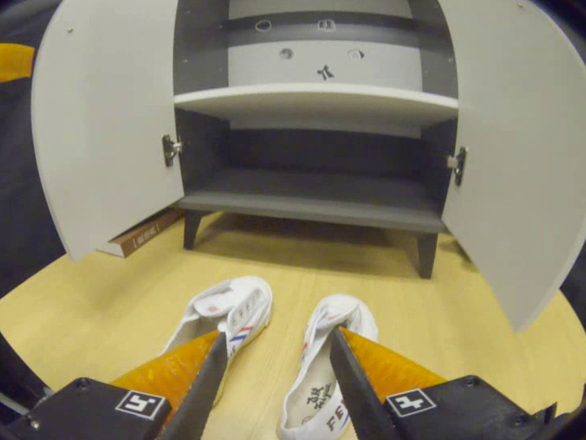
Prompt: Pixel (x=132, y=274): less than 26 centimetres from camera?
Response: no

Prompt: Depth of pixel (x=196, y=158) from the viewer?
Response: The camera is 48.0 centimetres from pixel (x=196, y=158).

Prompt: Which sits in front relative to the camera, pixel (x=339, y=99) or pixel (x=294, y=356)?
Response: Pixel (x=294, y=356) is nearer the lens.

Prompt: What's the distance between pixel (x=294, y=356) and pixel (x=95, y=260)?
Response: ~46.5 centimetres

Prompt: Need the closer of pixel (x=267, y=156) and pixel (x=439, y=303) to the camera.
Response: Pixel (x=439, y=303) is the nearer one.

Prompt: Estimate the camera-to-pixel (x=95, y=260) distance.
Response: It's 43.1 centimetres away.

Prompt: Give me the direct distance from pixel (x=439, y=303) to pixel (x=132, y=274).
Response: It's about 52.8 centimetres.

